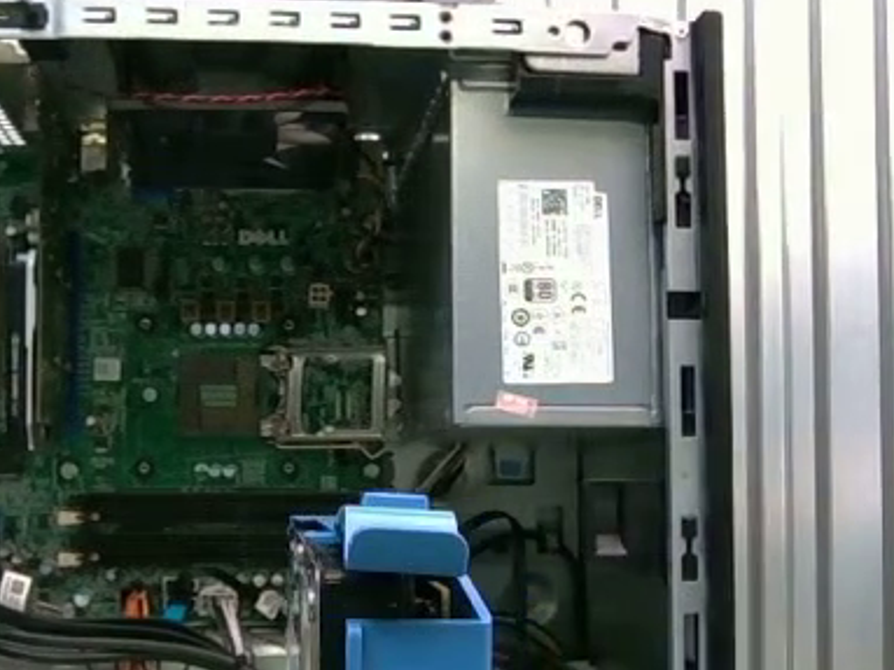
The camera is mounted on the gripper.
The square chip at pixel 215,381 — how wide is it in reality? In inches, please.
The square chip at pixel 215,381: about 1.6 in.

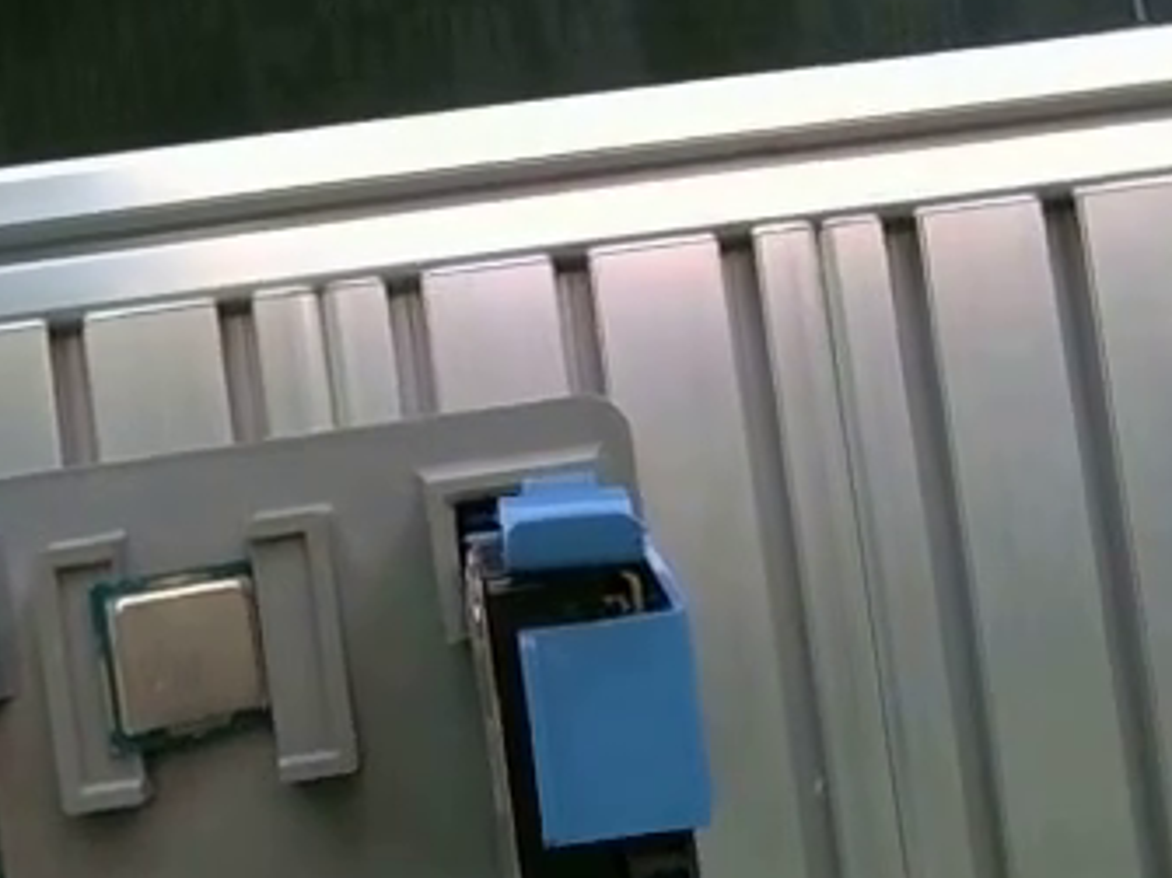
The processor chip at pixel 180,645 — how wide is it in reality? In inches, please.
The processor chip at pixel 180,645: about 1.3 in.

